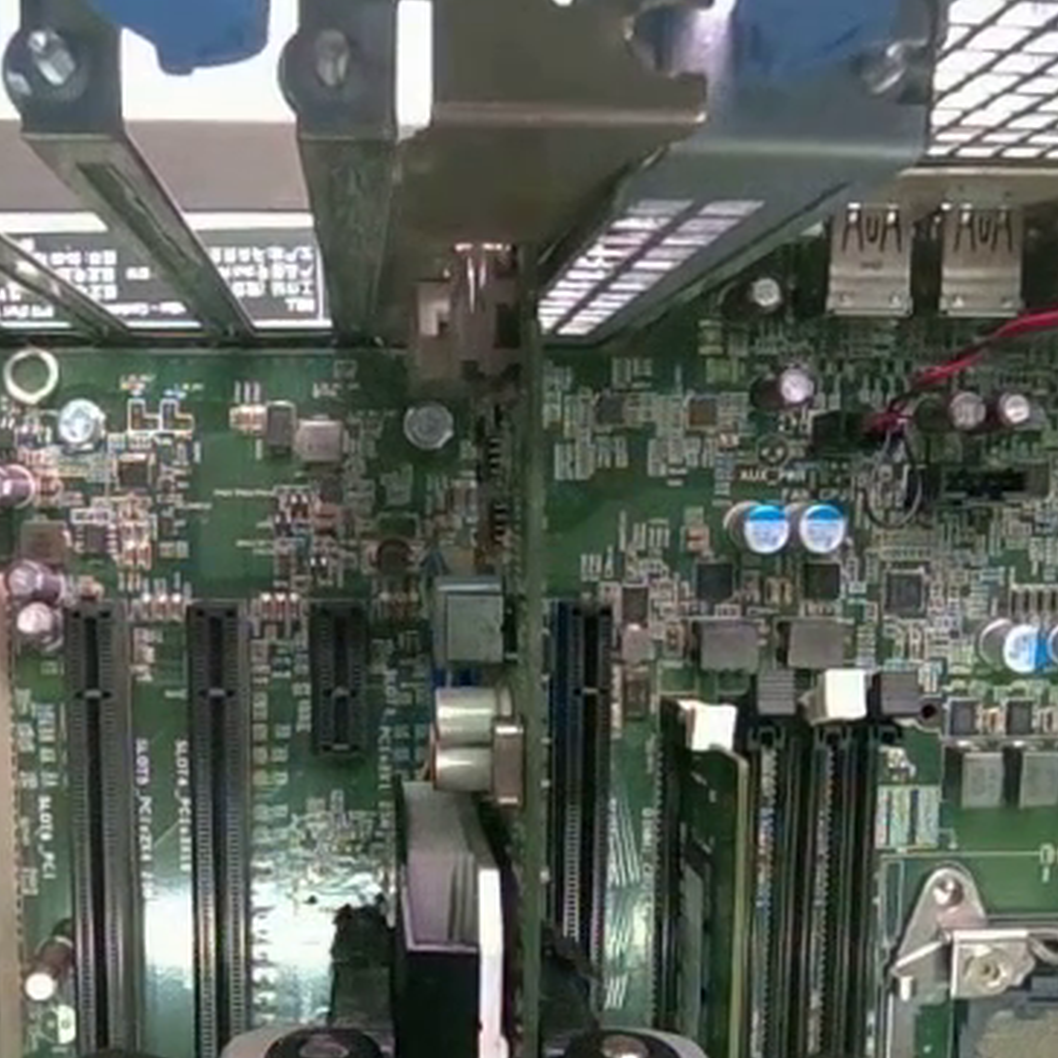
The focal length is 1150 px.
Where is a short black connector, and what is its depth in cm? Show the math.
Pixel: (338, 684)
Edge pixels: (340, 600), (340, 751)
Span in pixels = 751 - 600 = 151 px
True span ≈ 2.6 cm
Depth = focal length · true span / span in pixels = 1150 · 2.6 / 151 = 19.8 cm
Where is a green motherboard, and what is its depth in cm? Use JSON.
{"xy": [922, 565], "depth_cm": 19.8}
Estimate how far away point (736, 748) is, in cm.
18.6
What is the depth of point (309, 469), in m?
0.194
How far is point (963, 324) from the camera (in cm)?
19.3
